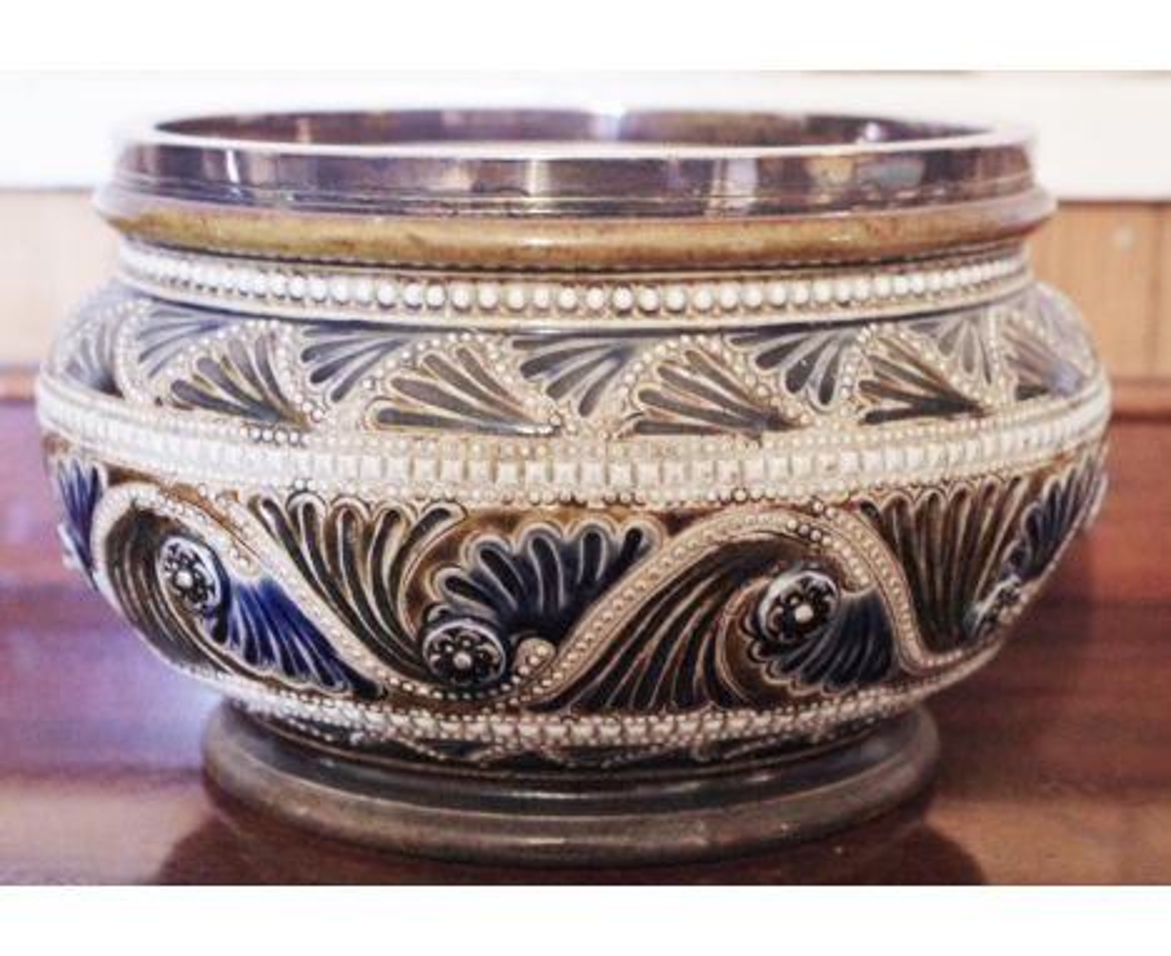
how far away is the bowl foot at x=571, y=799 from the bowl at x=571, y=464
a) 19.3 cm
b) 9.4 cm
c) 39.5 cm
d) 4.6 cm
b
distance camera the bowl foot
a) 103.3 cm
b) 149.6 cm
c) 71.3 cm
c
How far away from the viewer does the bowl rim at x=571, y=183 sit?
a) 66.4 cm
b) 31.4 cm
a
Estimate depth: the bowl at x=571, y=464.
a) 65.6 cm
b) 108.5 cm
a
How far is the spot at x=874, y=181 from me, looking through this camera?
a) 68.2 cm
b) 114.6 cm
a
